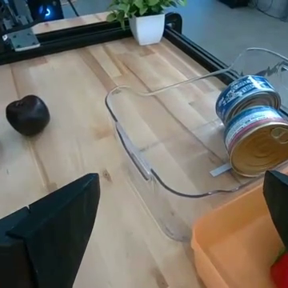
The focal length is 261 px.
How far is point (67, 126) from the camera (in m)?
0.404
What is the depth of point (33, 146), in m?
0.372
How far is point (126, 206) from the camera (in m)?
0.309
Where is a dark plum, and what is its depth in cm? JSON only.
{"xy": [27, 114], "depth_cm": 35.8}
